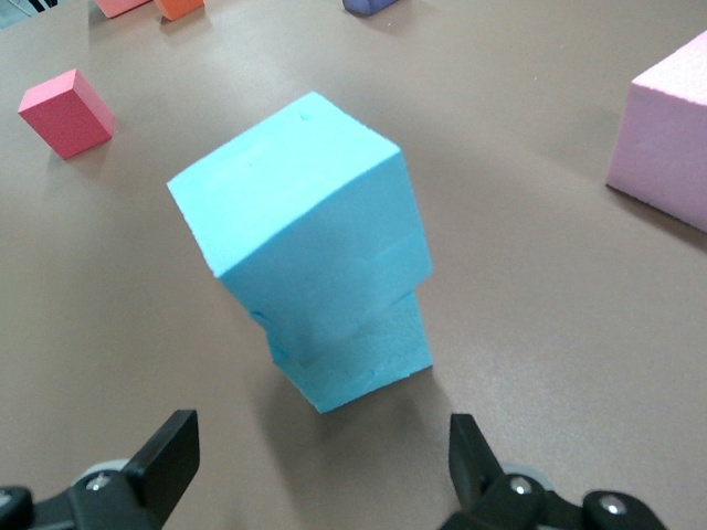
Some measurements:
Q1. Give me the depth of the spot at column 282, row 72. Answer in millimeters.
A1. 458 millimeters.

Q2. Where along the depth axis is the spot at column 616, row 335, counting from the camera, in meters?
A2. 0.194 meters.

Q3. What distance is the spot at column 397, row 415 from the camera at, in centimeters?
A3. 19.8 centimeters.

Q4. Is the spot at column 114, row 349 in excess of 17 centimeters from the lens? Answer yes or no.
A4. Yes.

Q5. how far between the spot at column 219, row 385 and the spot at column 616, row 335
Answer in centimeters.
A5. 20.1 centimeters.

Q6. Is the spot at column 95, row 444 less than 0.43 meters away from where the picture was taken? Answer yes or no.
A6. Yes.

